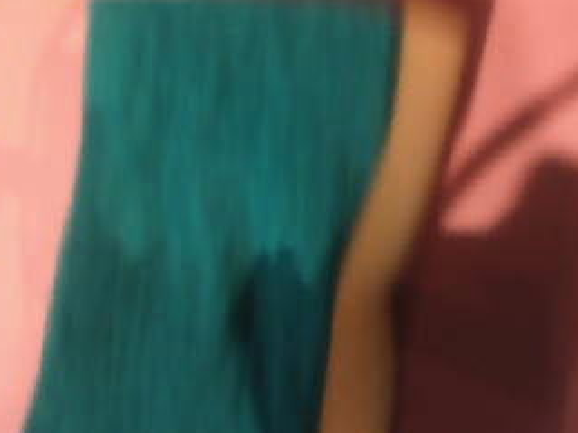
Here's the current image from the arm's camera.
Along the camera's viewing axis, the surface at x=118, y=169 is 0.163 metres out.
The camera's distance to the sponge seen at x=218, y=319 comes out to 0.151 metres.
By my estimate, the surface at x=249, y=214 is 0.147 metres from the camera.
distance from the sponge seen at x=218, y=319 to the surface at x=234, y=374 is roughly 0.010 metres
